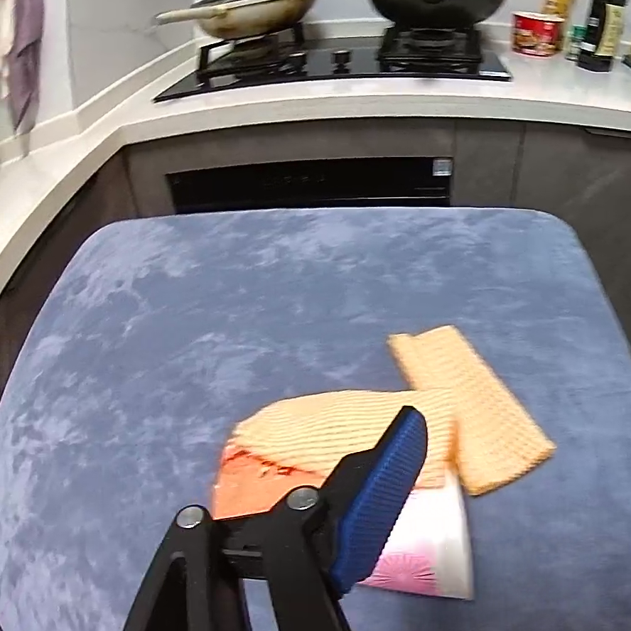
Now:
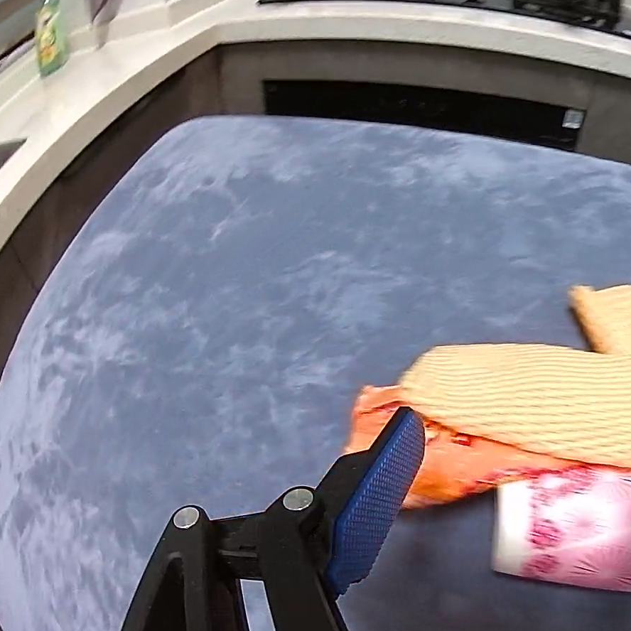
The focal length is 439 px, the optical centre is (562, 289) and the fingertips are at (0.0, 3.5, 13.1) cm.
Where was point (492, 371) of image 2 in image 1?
[302, 416]
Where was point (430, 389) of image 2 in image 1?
[257, 434]
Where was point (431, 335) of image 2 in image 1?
[283, 393]
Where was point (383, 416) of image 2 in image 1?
[239, 459]
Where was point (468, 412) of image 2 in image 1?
[282, 449]
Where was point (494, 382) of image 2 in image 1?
[300, 425]
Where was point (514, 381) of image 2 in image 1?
[313, 422]
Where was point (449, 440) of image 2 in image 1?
[276, 472]
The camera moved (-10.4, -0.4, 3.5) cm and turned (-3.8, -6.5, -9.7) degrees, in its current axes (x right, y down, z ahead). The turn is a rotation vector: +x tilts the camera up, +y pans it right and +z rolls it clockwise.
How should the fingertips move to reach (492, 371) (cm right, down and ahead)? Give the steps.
Match in image 1: (302, 416)
Lens distortion: too large to triangulate
Estimated depth ≈ 20.6 cm
Right of the camera = (x - centre x) × depth / focal length = (492 - 562) × 20.6 / 439 = -3.3 cm
Down from the camera = (y - centre y) × depth / focal length = (371 - 289) × 20.6 / 439 = 3.8 cm
Offset = (right, down, depth) - fingertips = (-3.3, 3.8, 20.6) - (0.0, 3.5, 13.1) = (-3.3, 0.3, 7.5) cm
Is that point where the fingertips would close? no
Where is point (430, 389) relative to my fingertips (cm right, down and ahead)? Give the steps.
Match in image 1: (257, 434)
Lens distortion: too large to triangulate
Estimated depth ≈ 18.6 cm
Right of the camera ≈ -5.9 cm
Down from the camera ≈ 4.5 cm
Offset = (right, down, depth) - fingertips = (-5.9, 4.5, 18.6) - (0.0, 3.5, 13.1) = (-5.9, 1.0, 5.5) cm
Is that point where the fingertips would close? no
